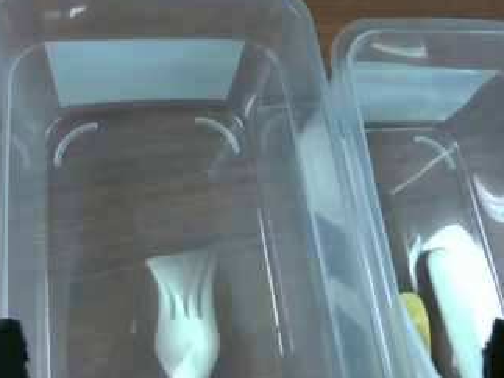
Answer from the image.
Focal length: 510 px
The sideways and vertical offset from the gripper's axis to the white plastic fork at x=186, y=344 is 4 cm left and 12 cm down.
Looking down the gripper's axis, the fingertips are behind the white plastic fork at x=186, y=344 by 11 cm.
